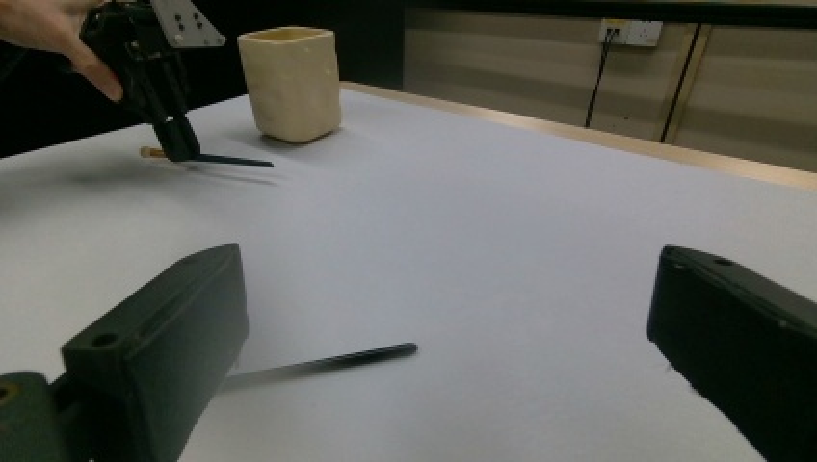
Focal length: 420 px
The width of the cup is 0.10 meters.
